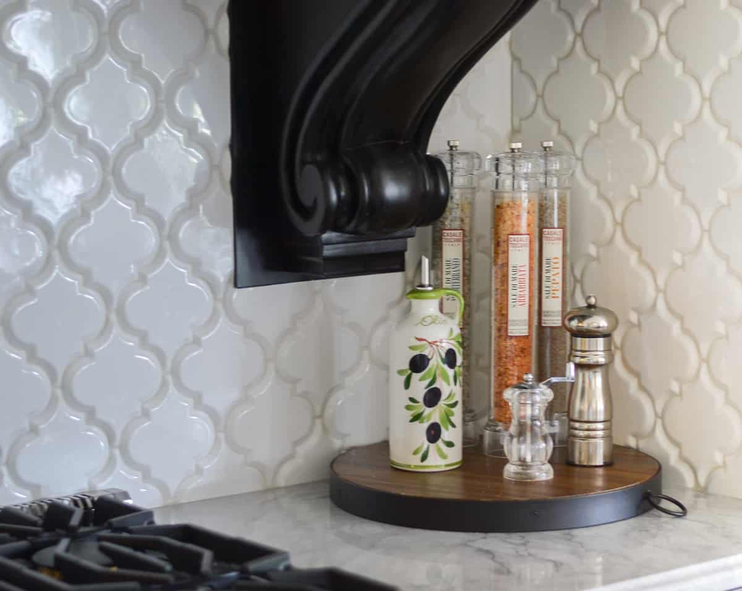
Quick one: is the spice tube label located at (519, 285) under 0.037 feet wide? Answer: Nope.
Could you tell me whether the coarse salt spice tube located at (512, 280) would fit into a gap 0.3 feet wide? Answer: Yep.
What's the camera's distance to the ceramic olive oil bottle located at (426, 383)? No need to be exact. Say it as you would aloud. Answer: Six feet.
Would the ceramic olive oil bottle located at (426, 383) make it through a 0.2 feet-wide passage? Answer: Nope.
